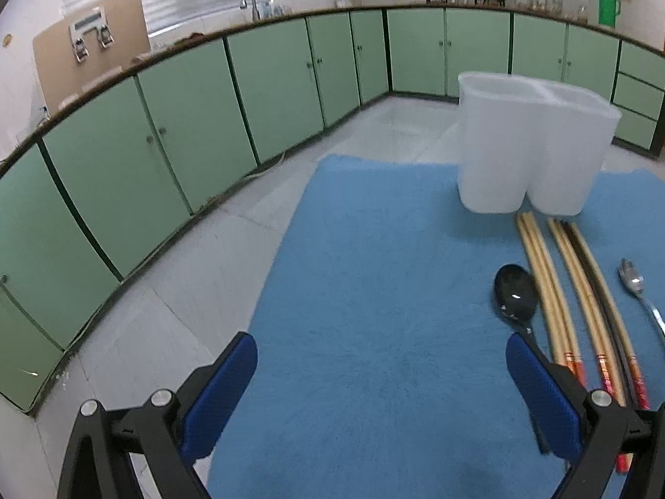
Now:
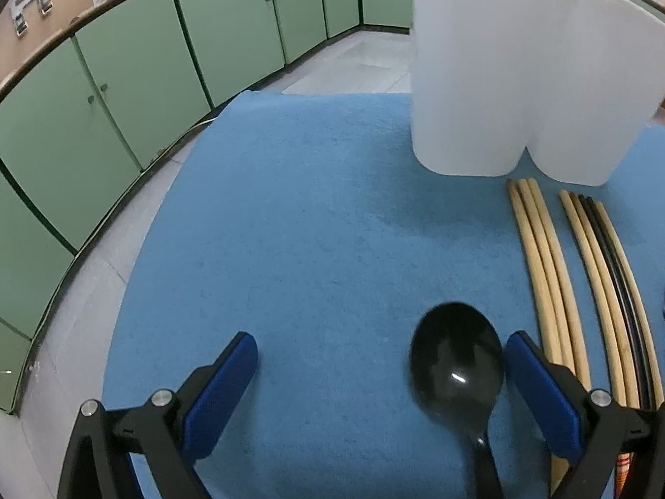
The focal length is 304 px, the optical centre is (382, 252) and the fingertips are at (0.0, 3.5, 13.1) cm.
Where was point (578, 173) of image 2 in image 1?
[559, 207]
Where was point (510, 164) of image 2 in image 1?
[517, 204]
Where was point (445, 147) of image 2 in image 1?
[480, 196]
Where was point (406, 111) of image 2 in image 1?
[454, 173]
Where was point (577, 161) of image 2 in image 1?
[558, 199]
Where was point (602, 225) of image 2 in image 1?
[577, 242]
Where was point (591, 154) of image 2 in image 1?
[566, 195]
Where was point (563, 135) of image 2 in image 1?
[547, 184]
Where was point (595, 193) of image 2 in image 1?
[572, 220]
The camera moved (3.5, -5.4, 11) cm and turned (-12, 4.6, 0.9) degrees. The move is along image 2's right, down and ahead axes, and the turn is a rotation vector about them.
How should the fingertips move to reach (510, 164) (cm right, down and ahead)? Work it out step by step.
Match in image 1: (517, 204)
Lens distortion: too large to triangulate
Depth by eye ≈ 15.9 cm
Right of the camera ≈ 7.3 cm
Down from the camera ≈ -5.1 cm
Offset = (right, down, depth) - fingertips = (7.3, -5.1, 15.9) - (0.0, 3.5, 13.1) = (7.3, -8.6, 2.8) cm
Between the fingers? no
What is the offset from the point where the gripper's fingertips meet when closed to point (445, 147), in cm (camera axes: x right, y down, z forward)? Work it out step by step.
Match in image 1: (480, 196)
Lens distortion: too large to triangulate
Depth by eye ≈ 14.8 cm
Right of the camera ≈ 3.2 cm
Down from the camera ≈ -5.4 cm
Offset = (right, down, depth) - fingertips = (3.2, -5.4, 14.8) - (0.0, 3.5, 13.1) = (3.2, -8.9, 1.7) cm
Between the fingers? no
